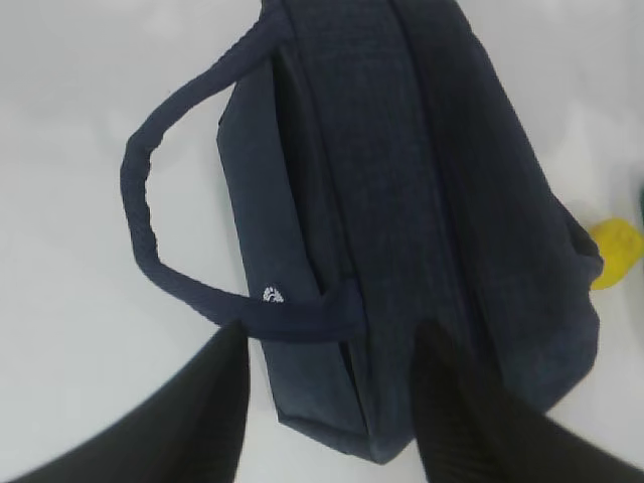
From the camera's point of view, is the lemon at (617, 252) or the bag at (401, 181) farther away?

the lemon

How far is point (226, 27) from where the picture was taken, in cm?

40.4 cm

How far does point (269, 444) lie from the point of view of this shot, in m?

0.326 m

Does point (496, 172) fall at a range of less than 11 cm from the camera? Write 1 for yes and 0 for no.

0

